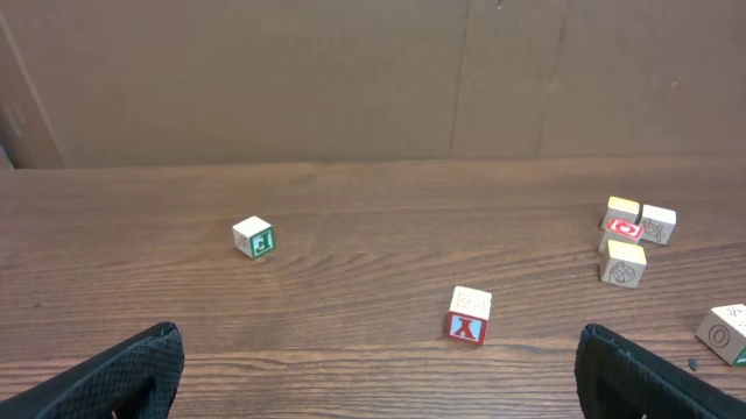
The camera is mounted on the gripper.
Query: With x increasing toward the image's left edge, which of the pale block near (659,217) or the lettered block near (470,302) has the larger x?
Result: The lettered block.
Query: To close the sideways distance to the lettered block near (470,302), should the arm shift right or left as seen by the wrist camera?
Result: Right.
